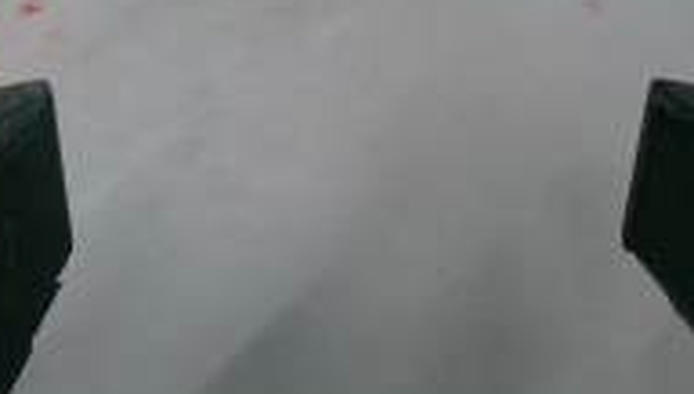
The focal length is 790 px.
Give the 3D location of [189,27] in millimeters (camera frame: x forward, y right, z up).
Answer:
(154, -31, 34)

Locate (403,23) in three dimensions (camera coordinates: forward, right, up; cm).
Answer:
(14.9, 1.0, 3.3)

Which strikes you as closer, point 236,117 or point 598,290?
point 598,290

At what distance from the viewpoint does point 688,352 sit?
0.12 m

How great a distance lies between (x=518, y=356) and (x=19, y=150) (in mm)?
75

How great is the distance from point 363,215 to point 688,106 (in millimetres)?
55

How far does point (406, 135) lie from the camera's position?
13.7 cm

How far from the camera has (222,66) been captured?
0.486 feet

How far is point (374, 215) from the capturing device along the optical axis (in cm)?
13.0

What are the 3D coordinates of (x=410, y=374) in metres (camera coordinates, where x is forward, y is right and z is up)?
(0.118, 0.009, -0.026)

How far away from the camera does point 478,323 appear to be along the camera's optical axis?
0.395ft

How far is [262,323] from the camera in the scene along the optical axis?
12.4cm

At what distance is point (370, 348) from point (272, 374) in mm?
15

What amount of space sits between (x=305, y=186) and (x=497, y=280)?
35 millimetres

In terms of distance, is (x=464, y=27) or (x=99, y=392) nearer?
(x=99, y=392)

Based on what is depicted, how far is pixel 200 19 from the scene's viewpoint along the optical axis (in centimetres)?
15.4

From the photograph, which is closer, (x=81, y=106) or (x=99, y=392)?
(x=99, y=392)

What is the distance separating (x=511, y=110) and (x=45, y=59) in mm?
91

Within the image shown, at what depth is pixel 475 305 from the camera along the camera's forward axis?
12.2 centimetres

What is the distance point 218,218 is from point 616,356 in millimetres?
66

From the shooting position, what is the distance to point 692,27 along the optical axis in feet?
0.47
